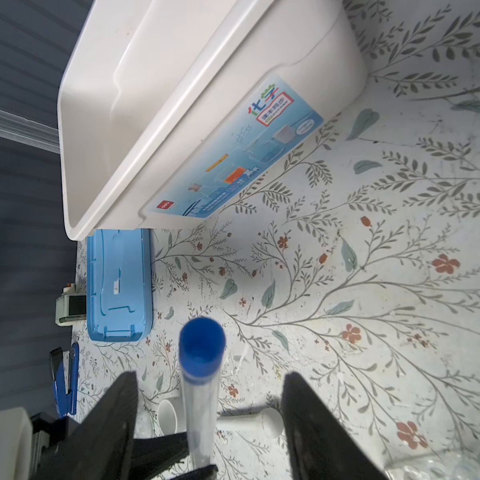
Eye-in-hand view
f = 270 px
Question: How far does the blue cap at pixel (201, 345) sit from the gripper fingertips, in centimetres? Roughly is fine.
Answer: 2

